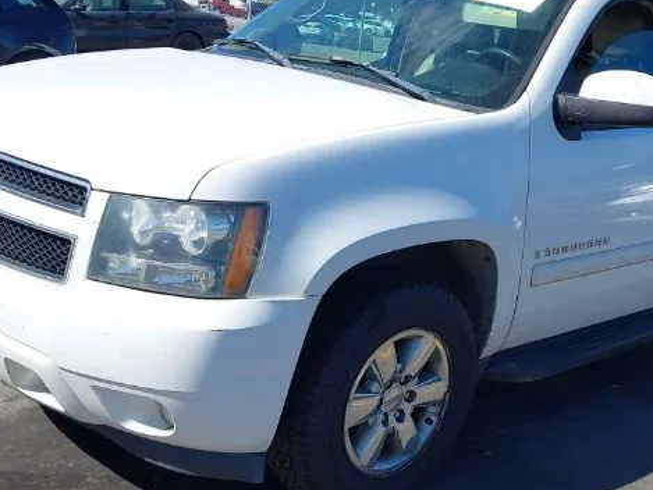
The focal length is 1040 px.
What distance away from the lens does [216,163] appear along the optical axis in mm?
2921

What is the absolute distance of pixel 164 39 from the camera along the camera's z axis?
1722 cm

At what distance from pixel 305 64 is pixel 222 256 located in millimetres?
1545

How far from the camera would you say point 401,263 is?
11.5 ft

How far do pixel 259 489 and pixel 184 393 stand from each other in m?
0.91

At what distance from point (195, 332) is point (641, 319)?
2.47 m

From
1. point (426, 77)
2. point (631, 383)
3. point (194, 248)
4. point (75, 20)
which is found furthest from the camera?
point (75, 20)

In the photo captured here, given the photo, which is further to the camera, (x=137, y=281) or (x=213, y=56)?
(x=213, y=56)

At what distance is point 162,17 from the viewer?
56.0 feet

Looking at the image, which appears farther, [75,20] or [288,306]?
[75,20]

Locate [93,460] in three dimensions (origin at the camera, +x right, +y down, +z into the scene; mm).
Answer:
(-838, 779, 3804)

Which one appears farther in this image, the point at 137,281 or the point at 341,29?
the point at 341,29

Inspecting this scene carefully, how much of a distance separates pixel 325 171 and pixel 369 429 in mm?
918

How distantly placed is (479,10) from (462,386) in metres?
1.51

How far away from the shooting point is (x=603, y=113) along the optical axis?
3.70m

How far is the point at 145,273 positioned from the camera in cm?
293

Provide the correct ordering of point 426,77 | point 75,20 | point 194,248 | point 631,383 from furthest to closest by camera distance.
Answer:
point 75,20 → point 631,383 → point 426,77 → point 194,248

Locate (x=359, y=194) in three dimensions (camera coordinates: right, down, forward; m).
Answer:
(0.10, -0.15, 3.14)

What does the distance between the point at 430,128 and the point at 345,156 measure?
1.33ft

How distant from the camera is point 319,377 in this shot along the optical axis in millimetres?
3159

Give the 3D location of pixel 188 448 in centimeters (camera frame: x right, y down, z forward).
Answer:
(-41, 61, 310)

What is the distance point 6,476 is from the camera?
3637mm

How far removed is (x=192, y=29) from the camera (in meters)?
17.8
